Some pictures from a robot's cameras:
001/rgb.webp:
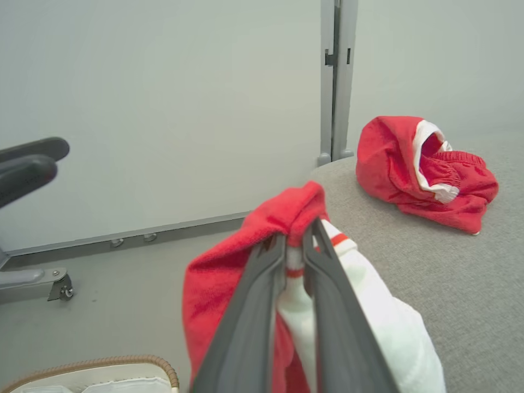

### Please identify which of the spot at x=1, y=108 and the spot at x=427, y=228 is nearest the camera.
the spot at x=427, y=228

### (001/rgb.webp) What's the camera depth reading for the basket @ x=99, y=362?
~41.6 cm

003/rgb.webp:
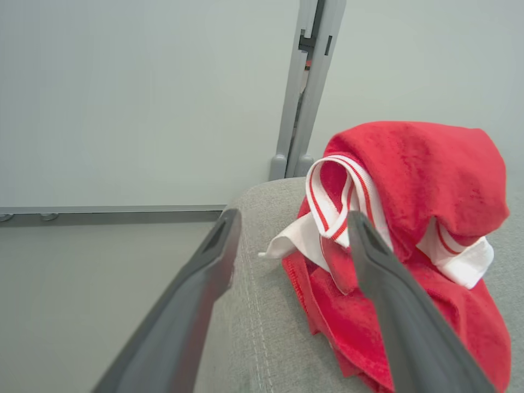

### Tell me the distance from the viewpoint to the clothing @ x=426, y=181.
~15.4 cm

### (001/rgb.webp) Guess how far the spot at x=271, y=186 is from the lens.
~78.5 cm

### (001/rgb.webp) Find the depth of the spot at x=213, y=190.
~77.1 cm

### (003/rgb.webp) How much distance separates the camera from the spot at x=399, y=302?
~6.5 cm

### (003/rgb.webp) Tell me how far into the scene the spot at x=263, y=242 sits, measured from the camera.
~28.8 cm

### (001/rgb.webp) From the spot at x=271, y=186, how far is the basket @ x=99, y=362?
~54.0 cm

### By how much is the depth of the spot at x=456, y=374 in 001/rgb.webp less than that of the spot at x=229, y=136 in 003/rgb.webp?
41.4 cm

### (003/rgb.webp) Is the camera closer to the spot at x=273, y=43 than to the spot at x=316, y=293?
no

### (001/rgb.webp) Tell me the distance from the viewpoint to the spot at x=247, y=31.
~57.7 cm

